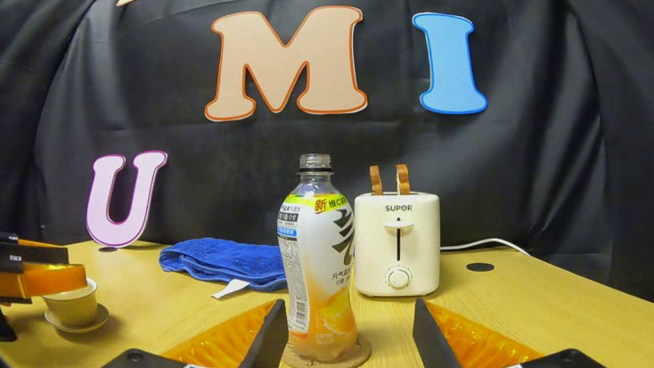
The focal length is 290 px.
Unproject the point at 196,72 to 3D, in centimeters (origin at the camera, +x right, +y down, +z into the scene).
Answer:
(-35.7, -33.4, 66.1)

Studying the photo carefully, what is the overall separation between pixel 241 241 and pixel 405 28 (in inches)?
29.30

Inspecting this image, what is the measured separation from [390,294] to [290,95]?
0.526 metres

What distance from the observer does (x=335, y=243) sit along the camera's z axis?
216mm

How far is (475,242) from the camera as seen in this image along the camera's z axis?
611mm

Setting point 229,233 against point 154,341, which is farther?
point 229,233

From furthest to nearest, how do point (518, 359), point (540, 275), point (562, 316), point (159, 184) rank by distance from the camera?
point (159, 184), point (540, 275), point (562, 316), point (518, 359)

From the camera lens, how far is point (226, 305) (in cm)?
37.5

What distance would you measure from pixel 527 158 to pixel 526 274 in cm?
32.1

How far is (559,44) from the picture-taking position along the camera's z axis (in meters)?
0.492

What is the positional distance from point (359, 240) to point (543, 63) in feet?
2.203

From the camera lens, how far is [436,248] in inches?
15.10

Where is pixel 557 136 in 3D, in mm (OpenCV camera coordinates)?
(550, -131, 520)

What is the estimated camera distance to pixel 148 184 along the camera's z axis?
0.710 metres

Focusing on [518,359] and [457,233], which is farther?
[457,233]

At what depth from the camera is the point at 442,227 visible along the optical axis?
62.5 centimetres

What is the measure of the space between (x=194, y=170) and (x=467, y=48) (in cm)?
77.5

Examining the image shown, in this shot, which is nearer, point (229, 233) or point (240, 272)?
point (240, 272)

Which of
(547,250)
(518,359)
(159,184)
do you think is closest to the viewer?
(518,359)

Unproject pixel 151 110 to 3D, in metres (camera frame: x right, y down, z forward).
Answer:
(-0.504, -0.234, 0.685)

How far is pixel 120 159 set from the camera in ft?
2.305

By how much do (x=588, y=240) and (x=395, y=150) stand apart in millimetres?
590

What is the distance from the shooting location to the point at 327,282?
219 millimetres
